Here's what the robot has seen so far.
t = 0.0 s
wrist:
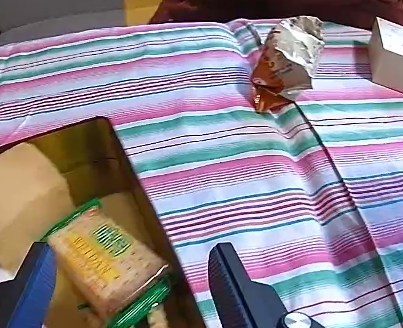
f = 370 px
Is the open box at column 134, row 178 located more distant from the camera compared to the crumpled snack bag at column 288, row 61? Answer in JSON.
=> {"estimate": false}
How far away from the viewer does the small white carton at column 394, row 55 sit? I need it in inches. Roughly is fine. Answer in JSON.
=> {"estimate_in": 16}
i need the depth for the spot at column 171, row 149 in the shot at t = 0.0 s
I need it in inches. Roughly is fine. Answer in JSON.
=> {"estimate_in": 14}
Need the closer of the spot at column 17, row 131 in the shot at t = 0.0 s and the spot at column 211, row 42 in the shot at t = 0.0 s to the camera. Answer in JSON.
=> {"estimate": "spot at column 17, row 131 in the shot at t = 0.0 s"}
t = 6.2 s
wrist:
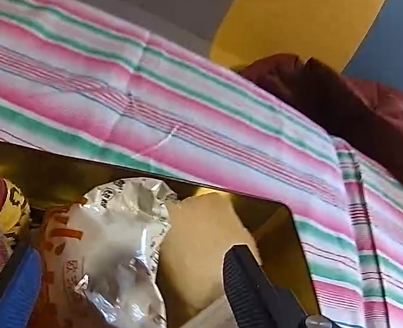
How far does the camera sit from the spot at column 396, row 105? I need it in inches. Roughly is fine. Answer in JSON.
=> {"estimate_in": 28}
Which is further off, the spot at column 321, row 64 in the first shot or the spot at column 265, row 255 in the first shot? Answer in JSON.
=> {"estimate": "spot at column 321, row 64 in the first shot"}
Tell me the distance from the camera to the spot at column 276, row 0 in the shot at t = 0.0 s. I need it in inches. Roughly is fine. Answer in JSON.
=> {"estimate_in": 20}
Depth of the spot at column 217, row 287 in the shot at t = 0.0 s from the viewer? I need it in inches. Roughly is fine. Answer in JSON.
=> {"estimate_in": 4}
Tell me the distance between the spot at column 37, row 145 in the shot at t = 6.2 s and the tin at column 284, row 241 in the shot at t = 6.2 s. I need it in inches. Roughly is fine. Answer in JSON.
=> {"estimate_in": 8}
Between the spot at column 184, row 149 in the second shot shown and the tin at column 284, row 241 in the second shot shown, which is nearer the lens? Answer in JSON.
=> {"estimate": "tin at column 284, row 241 in the second shot shown"}
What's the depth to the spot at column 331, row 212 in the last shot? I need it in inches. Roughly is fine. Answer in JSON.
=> {"estimate_in": 15}
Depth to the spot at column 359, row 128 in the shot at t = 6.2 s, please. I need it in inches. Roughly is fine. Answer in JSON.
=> {"estimate_in": 24}
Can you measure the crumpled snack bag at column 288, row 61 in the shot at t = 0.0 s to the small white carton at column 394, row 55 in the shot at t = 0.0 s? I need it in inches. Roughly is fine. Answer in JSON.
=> {"estimate_in": 7}
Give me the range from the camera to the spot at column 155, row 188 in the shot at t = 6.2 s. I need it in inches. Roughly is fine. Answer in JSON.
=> {"estimate_in": 7}
